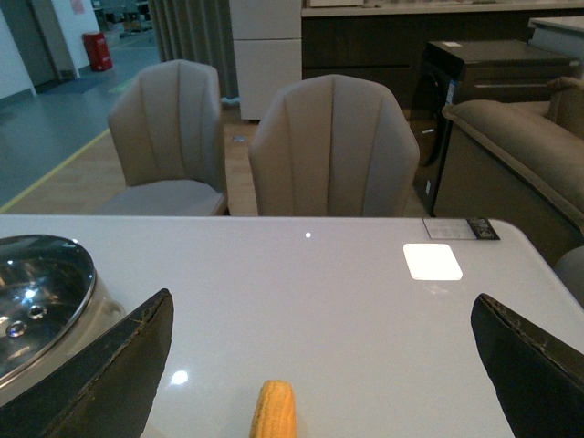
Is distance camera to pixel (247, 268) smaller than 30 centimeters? no
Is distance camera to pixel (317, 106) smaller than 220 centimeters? yes
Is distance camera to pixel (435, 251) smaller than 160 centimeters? yes
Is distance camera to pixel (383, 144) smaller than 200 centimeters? yes
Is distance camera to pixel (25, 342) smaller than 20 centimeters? no
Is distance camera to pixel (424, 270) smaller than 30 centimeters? no
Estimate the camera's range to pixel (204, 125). approximately 133.3 centimeters
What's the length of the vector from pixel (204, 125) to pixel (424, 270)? approximately 98.7 centimeters
